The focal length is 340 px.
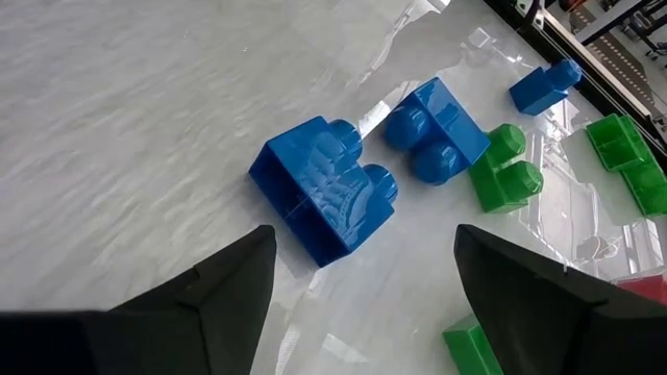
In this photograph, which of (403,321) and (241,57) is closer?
(403,321)

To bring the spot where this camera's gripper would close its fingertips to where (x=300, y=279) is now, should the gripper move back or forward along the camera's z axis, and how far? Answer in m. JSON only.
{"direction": "forward", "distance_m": 0.063}

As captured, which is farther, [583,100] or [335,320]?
[583,100]

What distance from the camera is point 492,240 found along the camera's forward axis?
0.298ft

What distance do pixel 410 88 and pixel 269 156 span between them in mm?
172

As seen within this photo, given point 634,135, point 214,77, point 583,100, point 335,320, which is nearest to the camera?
point 335,320

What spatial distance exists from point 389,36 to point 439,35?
7.9 centimetres

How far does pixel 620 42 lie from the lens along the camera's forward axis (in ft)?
11.72

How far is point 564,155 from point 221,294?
41.7 cm

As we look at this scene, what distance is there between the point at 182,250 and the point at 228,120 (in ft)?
0.25

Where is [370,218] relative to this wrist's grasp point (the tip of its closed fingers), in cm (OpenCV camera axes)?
(0.9, -0.4, 5.8)

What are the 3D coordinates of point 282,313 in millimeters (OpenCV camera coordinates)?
(-23, 59, 161)

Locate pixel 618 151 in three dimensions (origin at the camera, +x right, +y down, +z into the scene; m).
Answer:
(0.340, -0.045, 0.397)

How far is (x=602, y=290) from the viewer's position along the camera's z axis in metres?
0.06

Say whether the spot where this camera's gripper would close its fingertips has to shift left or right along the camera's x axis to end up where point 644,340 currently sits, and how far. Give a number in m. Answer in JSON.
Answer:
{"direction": "right", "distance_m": 0.035}

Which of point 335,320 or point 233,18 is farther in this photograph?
point 233,18

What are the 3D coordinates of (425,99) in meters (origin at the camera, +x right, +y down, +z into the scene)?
(0.065, -0.062, 0.231)

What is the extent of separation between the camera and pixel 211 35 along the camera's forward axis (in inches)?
8.18

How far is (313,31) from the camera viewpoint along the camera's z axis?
0.839 ft

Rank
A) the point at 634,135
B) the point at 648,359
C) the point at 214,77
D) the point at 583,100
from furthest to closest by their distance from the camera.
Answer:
the point at 583,100 > the point at 634,135 > the point at 214,77 > the point at 648,359

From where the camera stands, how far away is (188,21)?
20.4 cm

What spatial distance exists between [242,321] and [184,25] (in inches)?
7.53

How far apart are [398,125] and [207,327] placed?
192mm

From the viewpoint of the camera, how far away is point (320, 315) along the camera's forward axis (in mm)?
169

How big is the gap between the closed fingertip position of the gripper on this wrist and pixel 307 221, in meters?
0.06

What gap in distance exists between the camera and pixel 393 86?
0.900ft

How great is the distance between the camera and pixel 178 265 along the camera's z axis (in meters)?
0.15
